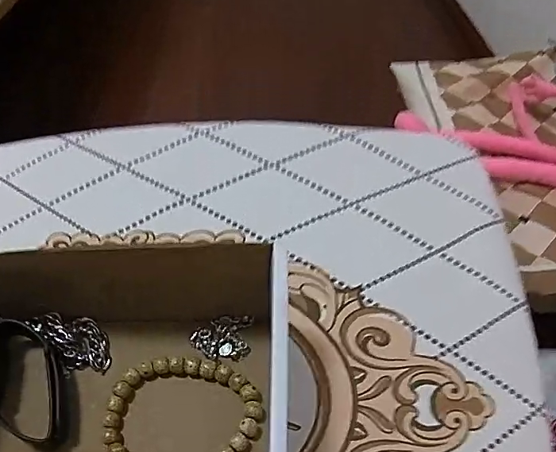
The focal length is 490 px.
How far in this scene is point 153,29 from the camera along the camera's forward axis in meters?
1.362

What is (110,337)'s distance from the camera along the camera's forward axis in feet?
0.836

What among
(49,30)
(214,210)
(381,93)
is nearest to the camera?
(214,210)

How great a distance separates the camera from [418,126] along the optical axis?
26.93 inches

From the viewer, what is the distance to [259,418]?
22.3 centimetres

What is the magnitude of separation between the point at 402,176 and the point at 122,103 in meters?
0.943

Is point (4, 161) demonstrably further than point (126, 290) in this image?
Yes

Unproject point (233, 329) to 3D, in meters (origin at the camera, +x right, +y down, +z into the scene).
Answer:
(-0.023, 0.054, 0.255)

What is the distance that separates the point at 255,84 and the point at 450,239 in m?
0.934

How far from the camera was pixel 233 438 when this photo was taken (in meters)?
0.214

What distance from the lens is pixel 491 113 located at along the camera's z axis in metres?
0.734

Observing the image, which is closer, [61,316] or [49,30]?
[61,316]

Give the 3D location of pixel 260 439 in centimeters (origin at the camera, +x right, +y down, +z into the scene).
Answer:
(-0.8, 10.2, 21.9)

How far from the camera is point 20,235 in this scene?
0.308 meters

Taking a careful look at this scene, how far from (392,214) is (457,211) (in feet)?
0.151

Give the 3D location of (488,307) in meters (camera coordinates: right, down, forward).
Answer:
(0.125, 0.042, 0.270)

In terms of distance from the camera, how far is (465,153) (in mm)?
354

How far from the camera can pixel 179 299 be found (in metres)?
0.242

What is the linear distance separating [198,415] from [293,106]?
94.3cm

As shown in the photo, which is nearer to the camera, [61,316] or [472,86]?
[61,316]

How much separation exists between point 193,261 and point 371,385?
4.35 inches

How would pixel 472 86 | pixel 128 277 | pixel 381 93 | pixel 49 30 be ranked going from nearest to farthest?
pixel 128 277
pixel 472 86
pixel 381 93
pixel 49 30

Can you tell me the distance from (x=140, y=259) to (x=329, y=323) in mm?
108
